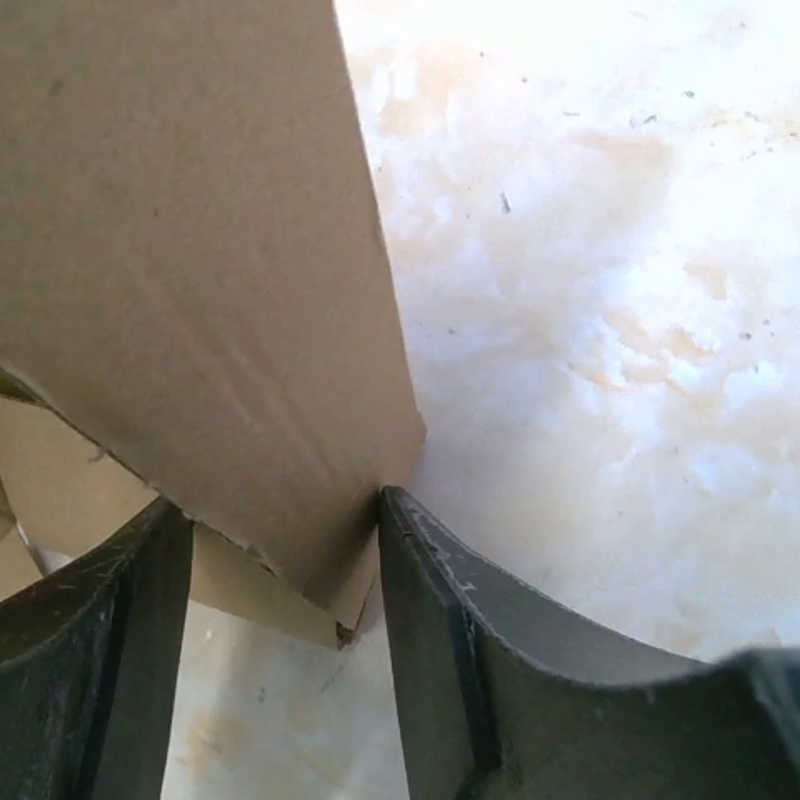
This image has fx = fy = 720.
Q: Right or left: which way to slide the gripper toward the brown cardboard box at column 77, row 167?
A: left
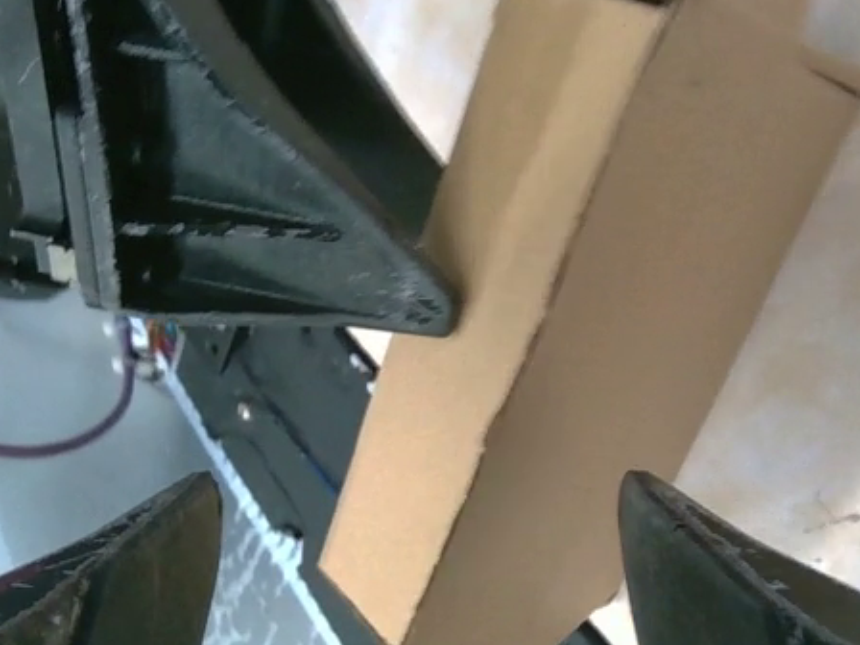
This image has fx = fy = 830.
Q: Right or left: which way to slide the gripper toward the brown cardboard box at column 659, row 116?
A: right
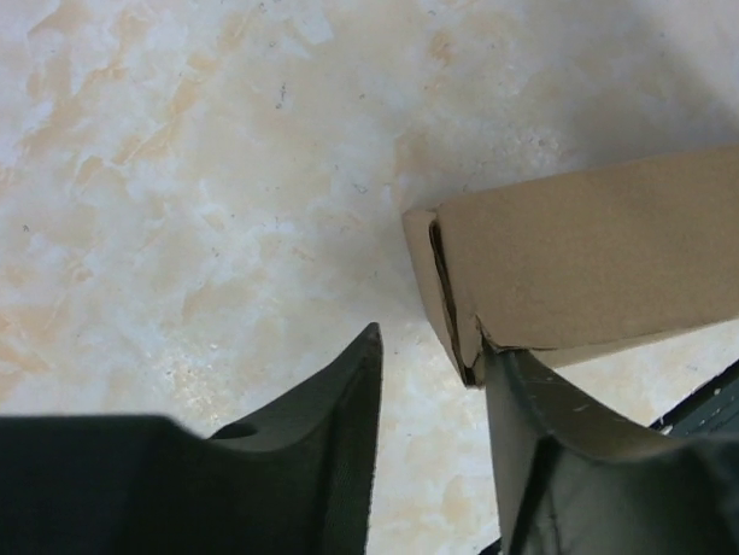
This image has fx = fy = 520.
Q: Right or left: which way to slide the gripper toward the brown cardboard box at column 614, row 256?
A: right
